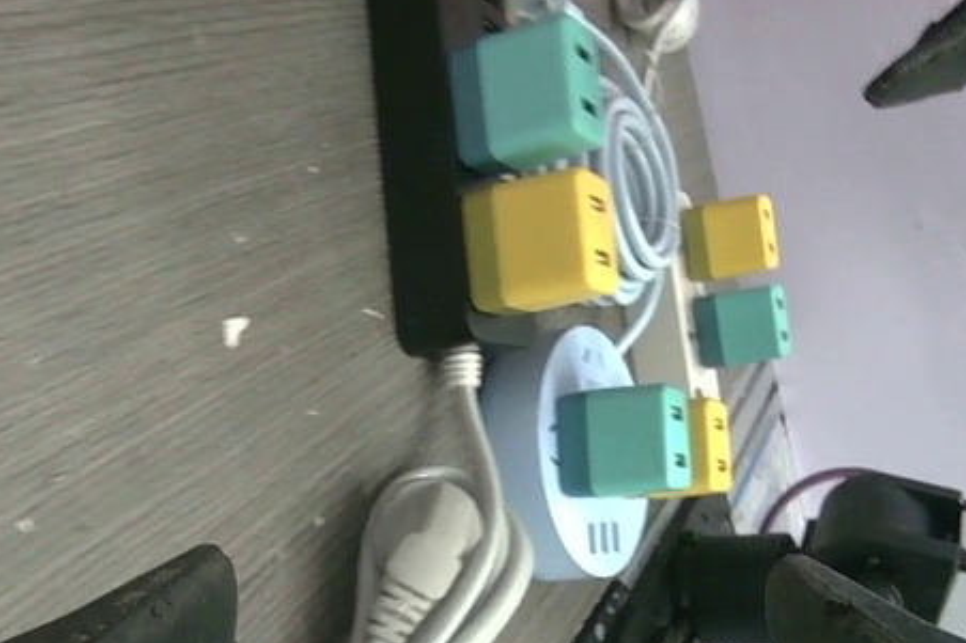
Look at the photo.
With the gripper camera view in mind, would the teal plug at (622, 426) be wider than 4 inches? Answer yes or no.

no

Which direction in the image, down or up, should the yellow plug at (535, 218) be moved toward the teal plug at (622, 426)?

down

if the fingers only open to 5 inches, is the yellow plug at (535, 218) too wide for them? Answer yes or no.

no

